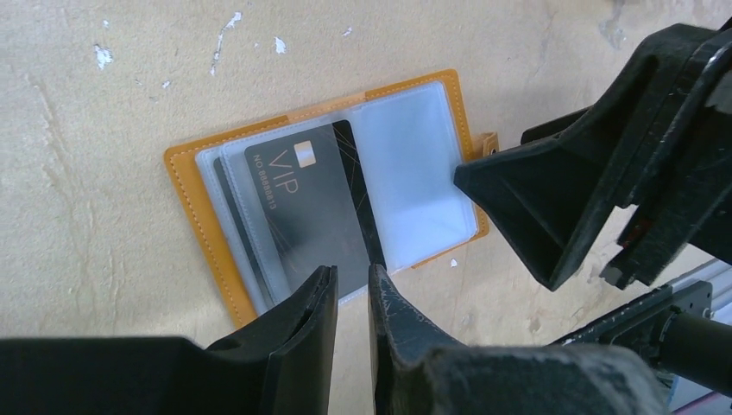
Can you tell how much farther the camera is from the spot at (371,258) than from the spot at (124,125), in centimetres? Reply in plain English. The front-to-back separation from the spot at (124,125) back to the spot at (371,258) is 4.8 centimeters.
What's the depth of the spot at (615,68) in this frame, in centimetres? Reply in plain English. Relative to the camera, the spot at (615,68) sits at a depth of 30.0 centimeters.
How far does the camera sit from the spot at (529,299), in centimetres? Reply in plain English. In this image, the depth of the spot at (529,299) is roughly 28.8 centimeters.
